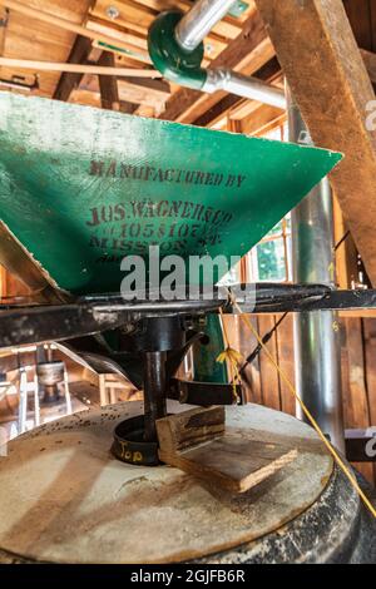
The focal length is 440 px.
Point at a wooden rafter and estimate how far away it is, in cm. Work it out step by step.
Pixel: (70, 77)
Endpoints: (60, 99), (85, 38)
Apparent size = sqrt((85 - 60)^2 + (99 - 38)^2) = 66 px
True size ≈ 46.6 cm
Depth = focal length * true size / apparent size = 440 * 46.6 / 66 = 310.7 cm
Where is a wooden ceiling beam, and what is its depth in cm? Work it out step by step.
Pixel: (229, 58)
Endpoints: (167, 119), (265, 31)
Apparent size = sqrt((265 - 167)^2 + (119 - 31)^2) = 132 px
True size ≈ 84.7 cm
Depth = focal length * true size / apparent size = 440 * 84.7 / 132 = 282.3 cm
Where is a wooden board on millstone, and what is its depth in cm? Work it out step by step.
Pixel: (219, 450)
Endpoints: (157, 430), (282, 468)
Apparent size = sqrt((282 - 157)^2 + (468 - 430)^2) = 131 px
True size ≈ 34.5 cm
Depth = focal length * true size / apparent size = 440 * 34.5 / 131 = 115.9 cm
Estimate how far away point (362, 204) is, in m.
1.452
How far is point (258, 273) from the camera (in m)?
3.973
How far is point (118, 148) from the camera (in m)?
1.036
